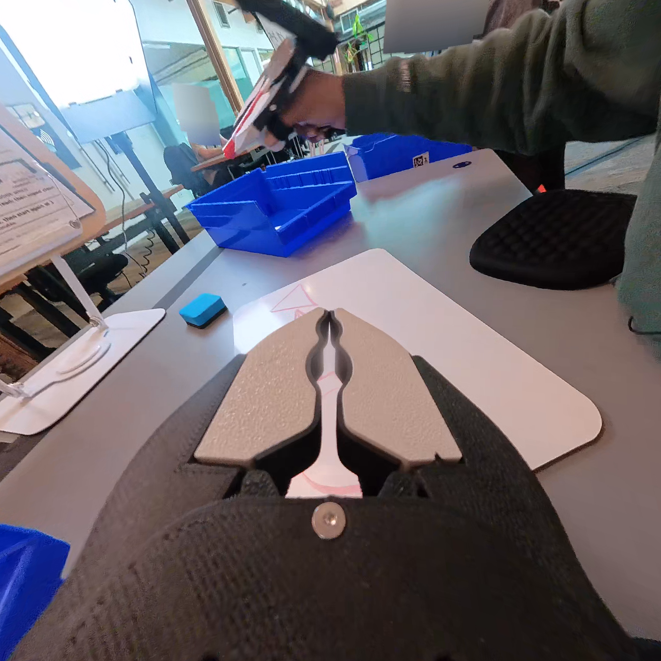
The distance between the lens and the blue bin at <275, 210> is 28.5 inches.
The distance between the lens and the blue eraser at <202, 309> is 15.2 inches.
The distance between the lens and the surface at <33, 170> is 14.2 inches.
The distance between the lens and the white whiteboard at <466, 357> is 8.7 inches.
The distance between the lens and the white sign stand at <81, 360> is 15.6 inches.
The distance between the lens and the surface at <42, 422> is 12.9 inches.
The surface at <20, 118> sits 138.4 inches from the camera.
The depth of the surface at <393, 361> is 3.7 inches.
